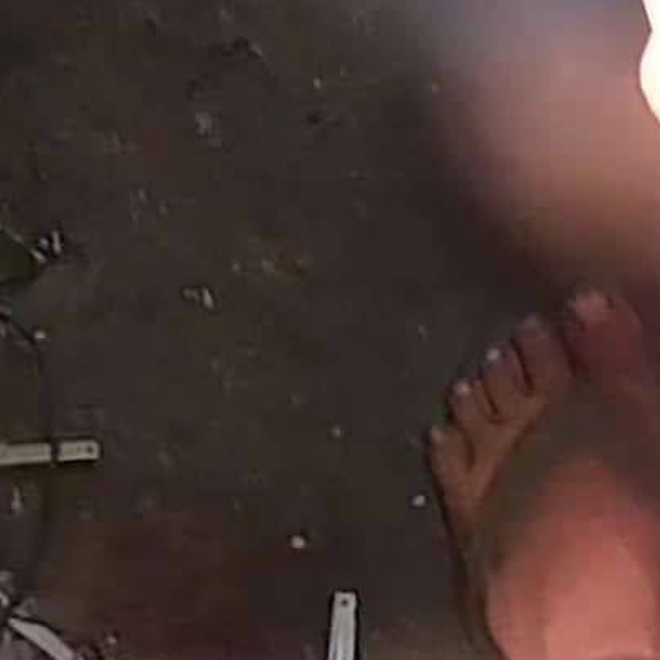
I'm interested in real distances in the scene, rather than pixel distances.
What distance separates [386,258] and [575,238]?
0.09 metres

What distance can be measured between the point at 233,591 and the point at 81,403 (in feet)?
0.39

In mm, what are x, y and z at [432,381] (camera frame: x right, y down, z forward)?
(48, 24, 583)

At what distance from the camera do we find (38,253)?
596mm

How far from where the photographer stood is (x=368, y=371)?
0.59 m

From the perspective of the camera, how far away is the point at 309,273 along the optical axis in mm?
587

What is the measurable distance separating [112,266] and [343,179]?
11.8cm

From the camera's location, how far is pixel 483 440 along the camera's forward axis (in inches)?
22.06

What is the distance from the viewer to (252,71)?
57.9 cm

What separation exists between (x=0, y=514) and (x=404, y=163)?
0.26 m

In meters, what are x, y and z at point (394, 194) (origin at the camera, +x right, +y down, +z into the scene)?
(0.030, -0.063, 0.581)

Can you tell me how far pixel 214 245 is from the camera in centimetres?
59.0

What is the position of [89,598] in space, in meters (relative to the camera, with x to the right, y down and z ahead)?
(-0.117, 0.131, 0.608)

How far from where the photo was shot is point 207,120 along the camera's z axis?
584 millimetres

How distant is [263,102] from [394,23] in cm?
7.0

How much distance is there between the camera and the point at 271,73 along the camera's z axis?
0.58 metres

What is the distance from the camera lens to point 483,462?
0.56 metres

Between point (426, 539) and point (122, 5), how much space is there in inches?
11.32
